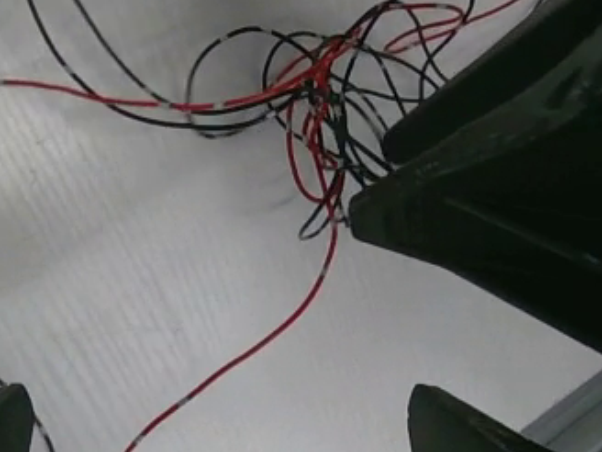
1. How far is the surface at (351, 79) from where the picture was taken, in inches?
10.7
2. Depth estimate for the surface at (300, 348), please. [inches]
10.7
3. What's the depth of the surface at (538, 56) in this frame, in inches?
7.4
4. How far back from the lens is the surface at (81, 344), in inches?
8.9
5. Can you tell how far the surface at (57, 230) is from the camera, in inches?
8.6
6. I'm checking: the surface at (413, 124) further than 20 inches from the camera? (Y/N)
N.
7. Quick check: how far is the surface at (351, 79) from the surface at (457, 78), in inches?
2.7
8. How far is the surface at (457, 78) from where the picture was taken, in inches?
8.2
